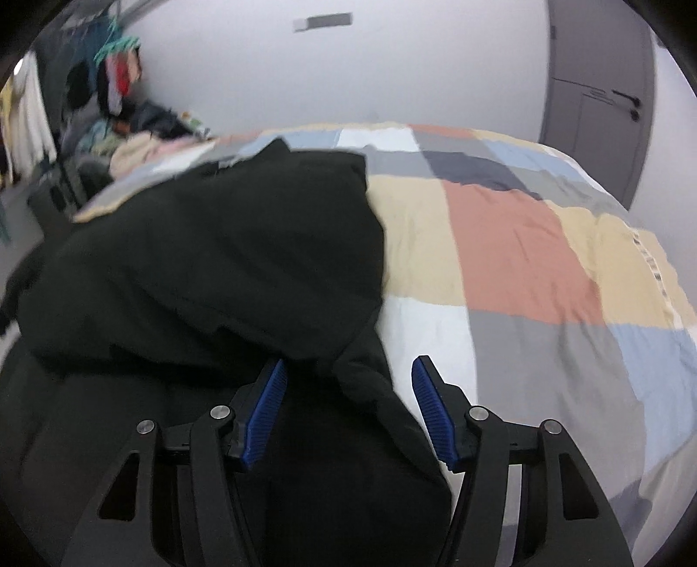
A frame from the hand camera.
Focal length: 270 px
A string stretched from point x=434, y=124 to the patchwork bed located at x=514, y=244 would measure 150.9 cm.
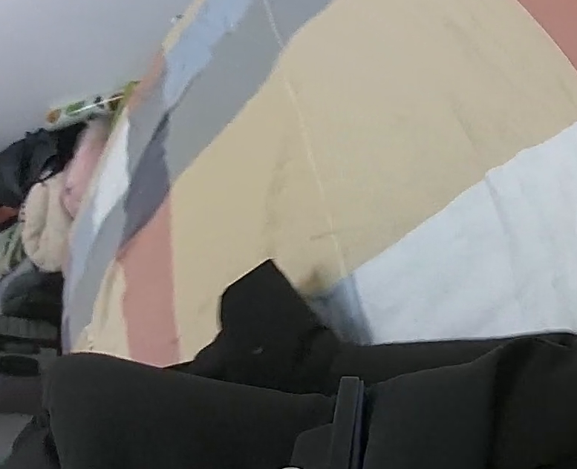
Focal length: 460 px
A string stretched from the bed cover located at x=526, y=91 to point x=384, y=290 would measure 13.8 cm.
